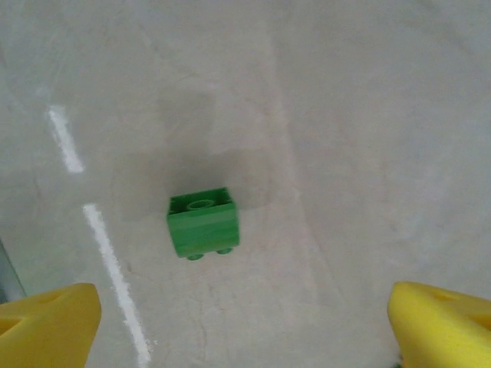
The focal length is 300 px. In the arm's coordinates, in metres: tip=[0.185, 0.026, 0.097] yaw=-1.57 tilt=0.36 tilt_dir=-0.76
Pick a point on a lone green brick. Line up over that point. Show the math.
Lone green brick: pixel (203, 222)
Where the gripper would land: (215, 239)
Error right in the image ≈ -0.005 m
Error up in the image ≈ 0.009 m
Image right, in the arm's axes = (cos(yaw), sin(yaw)) = (cos(-1.57), sin(-1.57)) = (0.001, -1.000)
Image up, in the arm's axes = (-sin(yaw), cos(yaw)) = (1.000, 0.001)
Move = error right × image right + error up × image up = -0.005 × (0.001, -1.000) + 0.009 × (1.000, 0.001) = (0.009, 0.005) m
Goal = tip + move = (0.185, 0.026) + (0.009, 0.005) = (0.194, 0.031) m
Length of the move = √(0.009² + 0.005²) = 0.010 m
Already lined up (within 0.02 m)? 0.010 < 0.02, so yes
